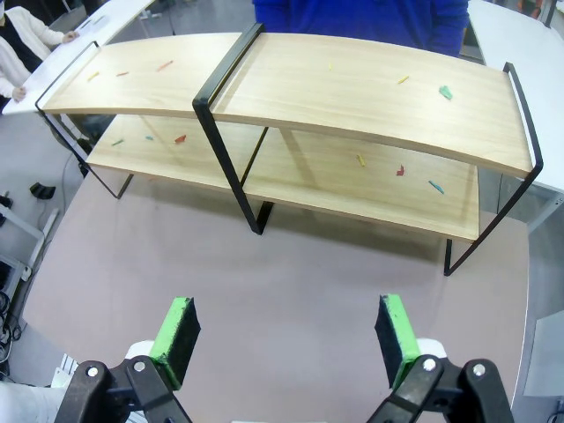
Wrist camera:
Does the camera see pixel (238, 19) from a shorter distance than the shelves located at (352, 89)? no
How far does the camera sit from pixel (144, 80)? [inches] about 17 in
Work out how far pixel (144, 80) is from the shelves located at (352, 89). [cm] about 32 cm
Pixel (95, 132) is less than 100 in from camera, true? yes
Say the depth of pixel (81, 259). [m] about 0.70 m
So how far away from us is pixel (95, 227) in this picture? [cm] about 74 cm
